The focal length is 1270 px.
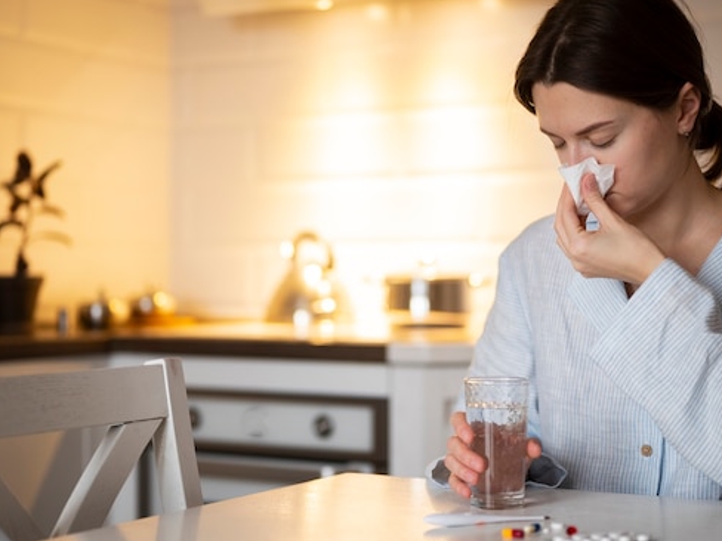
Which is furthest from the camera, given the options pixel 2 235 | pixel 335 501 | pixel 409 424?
pixel 2 235

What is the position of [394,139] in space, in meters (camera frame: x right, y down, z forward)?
(0.09, -0.36, 3.45)

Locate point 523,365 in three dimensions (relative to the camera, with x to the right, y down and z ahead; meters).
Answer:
(0.23, 0.13, 1.79)

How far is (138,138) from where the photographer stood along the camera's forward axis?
12.1 feet

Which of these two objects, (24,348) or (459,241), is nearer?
(24,348)

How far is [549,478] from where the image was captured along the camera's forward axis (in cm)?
157

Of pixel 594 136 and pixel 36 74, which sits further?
pixel 36 74

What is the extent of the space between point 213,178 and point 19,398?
8.07 ft

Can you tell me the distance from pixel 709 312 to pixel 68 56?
2369mm

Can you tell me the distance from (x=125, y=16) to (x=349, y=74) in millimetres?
678

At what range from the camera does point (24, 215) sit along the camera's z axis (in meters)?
3.33

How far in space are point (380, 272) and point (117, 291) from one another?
0.76m

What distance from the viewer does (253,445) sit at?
286 centimetres

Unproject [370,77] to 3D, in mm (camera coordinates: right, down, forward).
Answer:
(26, -529, 3482)

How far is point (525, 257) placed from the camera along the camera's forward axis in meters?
1.84

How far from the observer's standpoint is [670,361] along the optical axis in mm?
1484

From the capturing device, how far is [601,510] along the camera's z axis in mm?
1332

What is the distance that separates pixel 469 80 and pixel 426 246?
0.45m

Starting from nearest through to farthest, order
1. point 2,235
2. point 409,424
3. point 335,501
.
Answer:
1. point 335,501
2. point 409,424
3. point 2,235

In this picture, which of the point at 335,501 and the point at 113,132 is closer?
the point at 335,501

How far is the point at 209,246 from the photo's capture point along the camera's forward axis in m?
3.73

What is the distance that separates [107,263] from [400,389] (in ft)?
3.94

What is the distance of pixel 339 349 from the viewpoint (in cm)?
275
